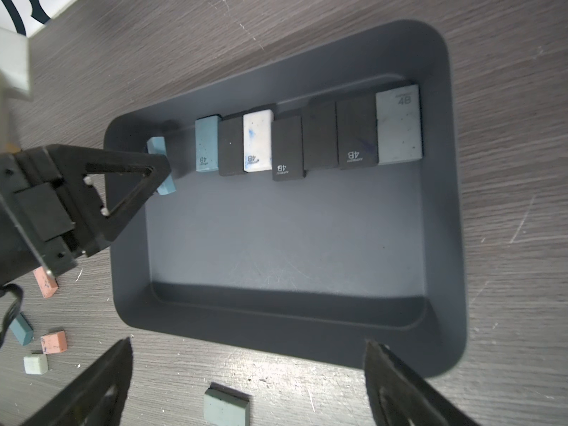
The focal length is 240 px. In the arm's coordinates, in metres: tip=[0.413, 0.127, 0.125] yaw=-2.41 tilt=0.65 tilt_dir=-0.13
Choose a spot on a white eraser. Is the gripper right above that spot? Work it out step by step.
White eraser: at (258, 120)
Where the gripper would land: (313, 284)
Error right in the picture ≈ -0.042 m
Error up in the picture ≈ 0.124 m
Picture right, in the arm's axes = (cos(yaw), sin(yaw)) = (cos(-2.41), sin(-2.41)) = (-0.744, -0.668)
Picture up, in the arm's axes = (-sin(yaw), cos(yaw)) = (0.668, -0.744)
Move = error right × picture right + error up × picture up = -0.042 × (-0.744, -0.668) + 0.124 × (0.668, -0.744) = (0.114, -0.064) m
New position = tip + move = (0.413, 0.127) + (0.114, -0.064) = (0.527, 0.063) m
Distance to move = √(0.114² + (-0.064)²) = 0.131 m
Lined up (within 0.02 m)? 0.131 ≥ 0.02, so no
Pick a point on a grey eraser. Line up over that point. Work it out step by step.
Grey eraser: at (225, 409)
Where the gripper would land: (313, 284)
Error right in the picture ≈ -0.080 m
Error up in the picture ≈ -0.118 m
Picture right, in the arm's axes = (cos(yaw), sin(yaw)) = (cos(-2.41), sin(-2.41)) = (-0.744, -0.668)
Picture up, in the arm's axes = (-sin(yaw), cos(yaw)) = (0.668, -0.744)
Move = error right × picture right + error up × picture up = -0.080 × (-0.744, -0.668) + (-0.118) × (0.668, -0.744) = (-0.019, 0.141) m
New position = tip + move = (0.413, 0.127) + (-0.019, 0.141) = (0.394, 0.268) m
Distance to move = √((-0.019)² + 0.141²) = 0.142 m
Lined up before moving (within 0.02 m)? 0.142 ≥ 0.02, so no
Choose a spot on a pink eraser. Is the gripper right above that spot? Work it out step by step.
Pink eraser: at (54, 345)
Where the gripper would land: (313, 284)
Error right in the picture ≈ -0.360 m
Error up in the picture ≈ -0.122 m
Picture right, in the arm's axes = (cos(yaw), sin(yaw)) = (cos(-2.41), sin(-2.41)) = (-0.744, -0.668)
Picture up, in the arm's axes = (-sin(yaw), cos(yaw)) = (0.668, -0.744)
Move = error right × picture right + error up × picture up = -0.360 × (-0.744, -0.668) + (-0.122) × (0.668, -0.744) = (0.186, 0.331) m
New position = tip + move = (0.413, 0.127) + (0.186, 0.331) = (0.599, 0.458) m
Distance to move = √(0.186² + 0.331²) = 0.380 m
Lined up (within 0.02 m)? 0.380 ≥ 0.02, so no
